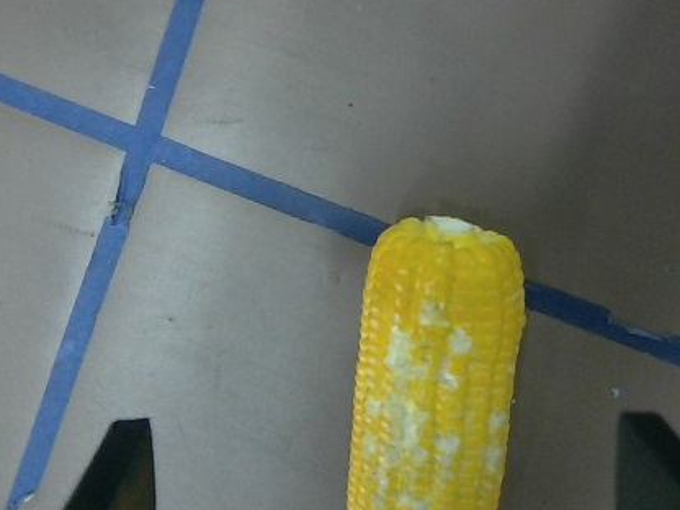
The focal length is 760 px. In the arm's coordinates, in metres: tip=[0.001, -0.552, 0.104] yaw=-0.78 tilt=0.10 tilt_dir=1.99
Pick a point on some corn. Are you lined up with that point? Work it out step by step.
Corn: at (443, 313)
Spot straight below the gripper: (384, 331)
Gap right in the picture ≈ 0.018 m
Gap up in the picture ≈ 0.008 m
Picture right, in the arm's axes = (cos(yaw), sin(yaw)) = (cos(-0.78), sin(-0.78)) = (0.711, -0.703)
Picture up, in the arm's axes = (-sin(yaw), cos(yaw)) = (0.703, 0.711)
Move = gap right × picture right + gap up × picture up = 0.018 × (0.711, -0.703) + 0.008 × (0.703, 0.711) = (0.018, -0.007) m
Goal = tip + move = (0.001, -0.552) + (0.018, -0.007) = (0.019, -0.559) m
Length of the move = √(0.018² + (-0.007)²) = 0.019 m
Lined up (within 0.02 m)? 0.019 < 0.02, so yes
